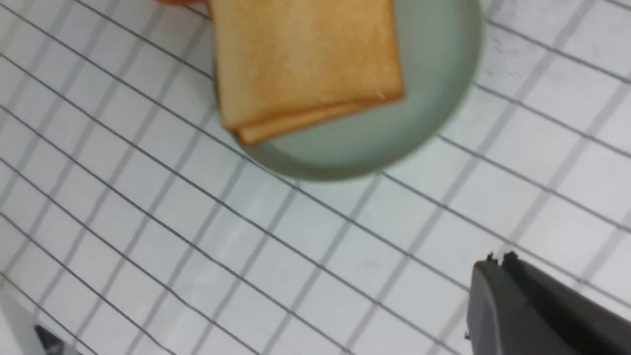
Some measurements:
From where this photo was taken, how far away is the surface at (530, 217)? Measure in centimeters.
28.0
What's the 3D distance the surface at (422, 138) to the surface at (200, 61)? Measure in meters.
0.209
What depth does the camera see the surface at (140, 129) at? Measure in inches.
15.8
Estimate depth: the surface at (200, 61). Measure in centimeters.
38.8
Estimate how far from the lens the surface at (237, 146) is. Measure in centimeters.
36.1
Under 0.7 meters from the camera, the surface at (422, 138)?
yes
